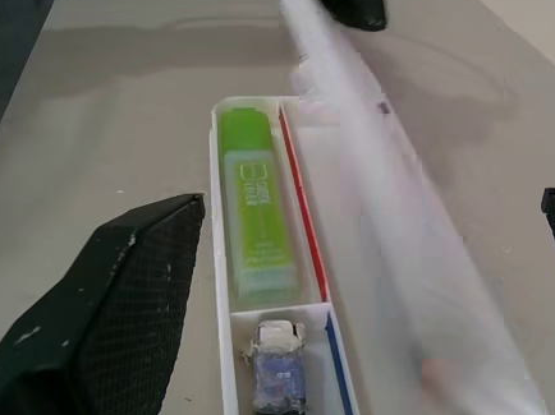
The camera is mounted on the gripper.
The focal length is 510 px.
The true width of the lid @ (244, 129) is 26 mm.
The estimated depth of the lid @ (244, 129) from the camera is 257 mm.
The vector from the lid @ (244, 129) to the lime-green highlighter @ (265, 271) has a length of 85 mm.
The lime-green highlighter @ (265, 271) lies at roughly 200 mm from the camera.
